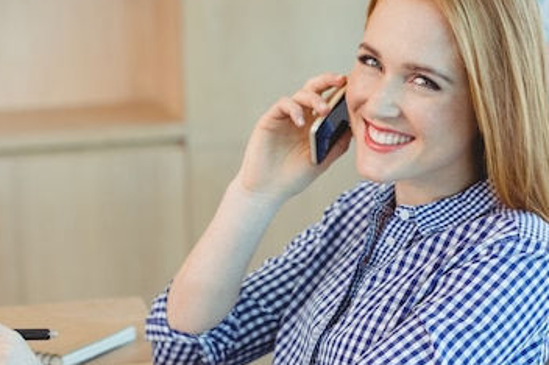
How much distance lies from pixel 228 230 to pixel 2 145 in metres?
1.61

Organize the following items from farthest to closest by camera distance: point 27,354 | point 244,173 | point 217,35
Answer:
point 217,35, point 244,173, point 27,354

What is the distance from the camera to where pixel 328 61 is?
132 inches

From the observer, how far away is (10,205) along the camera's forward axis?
329cm

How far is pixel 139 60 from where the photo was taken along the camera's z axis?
12.0ft

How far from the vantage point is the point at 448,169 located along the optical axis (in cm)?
159

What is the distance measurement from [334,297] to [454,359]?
12.2 inches

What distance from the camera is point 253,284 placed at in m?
1.83

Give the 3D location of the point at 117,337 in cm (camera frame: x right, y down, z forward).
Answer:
(-22, 22, 187)

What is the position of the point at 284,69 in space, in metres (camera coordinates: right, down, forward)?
(0.03, -0.28, 3.34)

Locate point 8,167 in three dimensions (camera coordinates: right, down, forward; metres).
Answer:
(-0.66, -0.04, 3.26)

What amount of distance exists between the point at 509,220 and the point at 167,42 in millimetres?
2116

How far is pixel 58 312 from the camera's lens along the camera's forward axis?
6.62 feet

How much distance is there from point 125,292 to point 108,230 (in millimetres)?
175

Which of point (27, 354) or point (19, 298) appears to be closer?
point (27, 354)

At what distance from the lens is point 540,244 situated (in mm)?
1461

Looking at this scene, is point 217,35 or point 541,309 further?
point 217,35

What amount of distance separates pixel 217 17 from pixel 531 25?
183 centimetres

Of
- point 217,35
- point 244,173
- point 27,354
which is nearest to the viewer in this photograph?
point 27,354

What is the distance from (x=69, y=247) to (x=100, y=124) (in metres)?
0.32

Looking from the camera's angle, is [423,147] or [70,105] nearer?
[423,147]

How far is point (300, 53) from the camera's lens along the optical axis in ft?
11.0

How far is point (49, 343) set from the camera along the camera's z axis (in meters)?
1.87
